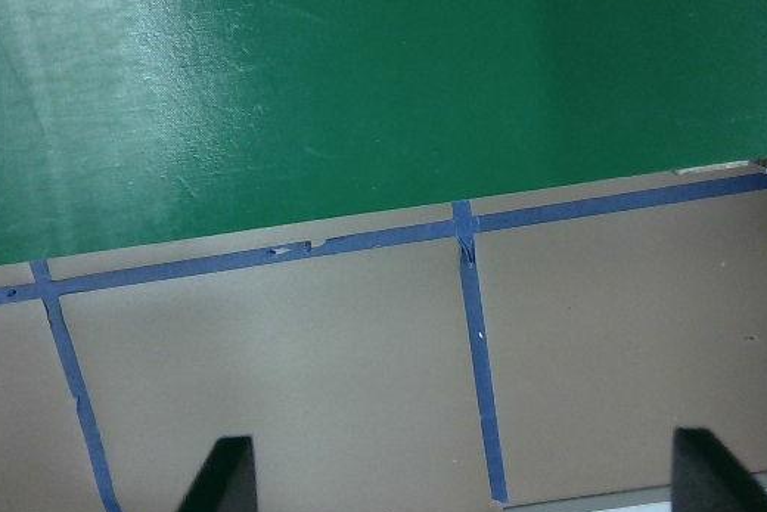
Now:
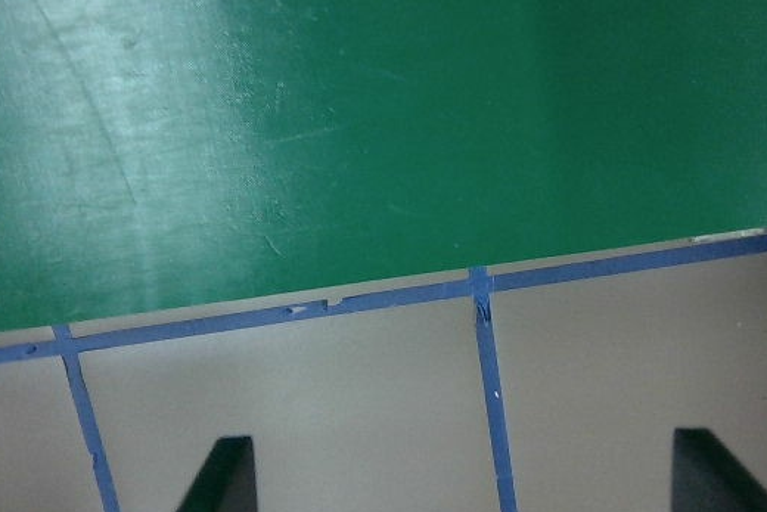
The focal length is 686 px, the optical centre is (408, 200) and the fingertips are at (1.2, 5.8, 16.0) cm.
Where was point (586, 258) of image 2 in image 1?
[571, 198]
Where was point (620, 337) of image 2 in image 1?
[604, 277]
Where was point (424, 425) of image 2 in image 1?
[408, 366]
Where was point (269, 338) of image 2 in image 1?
[252, 280]
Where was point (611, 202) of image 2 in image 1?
[596, 133]
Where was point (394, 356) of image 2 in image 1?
[379, 297]
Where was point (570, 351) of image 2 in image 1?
[554, 292]
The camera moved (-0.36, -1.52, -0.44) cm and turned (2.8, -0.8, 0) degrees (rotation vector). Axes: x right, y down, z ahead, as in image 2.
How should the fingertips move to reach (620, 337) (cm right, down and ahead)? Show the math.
In image 1: (604, 277)
Lens distortion: small
Without the rotation = (604, 277) rotated by (-2.8, 0.8, 0) degrees = (616, 312)
Shift in y = 312 - 337 = -25 px
Pixels from centre = 312 - 200 = 112 px
Depth = (focal length * move down - pixels from centre * move ahead) / shift = (686 * (-1.52) - 112 * (-0.44)) / (-25) = (-1042.72 - (-49.28)) / (-25) = -993.44 / (-25) = 39.7 cm
Right of the camera = (x - centre x) * depth / focal length = (620 - 408) * 39.7 / 686 = 12.3 cm
Down from the camera = (y - centre y) * depth / focal length = (337 - 200) * 39.7 / 686 = 7.9 cm
Offset = (right, down, depth) - fingertips = (12.3, 7.9, 39.7) - (1.2, 5.8, 16.0) = (11.1, 2.1, 23.7) cm
Would closing now pinch that exact spot? no
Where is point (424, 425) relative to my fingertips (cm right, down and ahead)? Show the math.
In image 1: (408, 366)
Lens distortion: small
Without the rotation = (408, 366) rotated by (-2.8, 0.8, 0) degrees = (418, 402)
Shift in y = 402 - 425 = -23 px
Pixels from centre = 402 - 200 = 202 px
Depth = (focal length * move down - pixels from centre * move ahead) / shift = (686 * (-1.52) - 202 * (-0.44)) / (-23) = (-1042.72 - (-88.88)) / (-23) = -953.84 / (-23) = 41.5 cm
Right of the camera = (x - centre x) * depth / focal length = (424 - 408) * 41.5 / 686 = 1.0 cm
Down from the camera = (y - centre y) * depth / focal length = (425 - 200) * 41.5 / 686 = 13.6 cm
Offset = (right, down, depth) - fingertips = (1.0, 13.6, 41.5) - (1.2, 5.8, 16.0) = (-0.2, 7.8, 25.5) cm
Would closing now pinch that exact spot? no
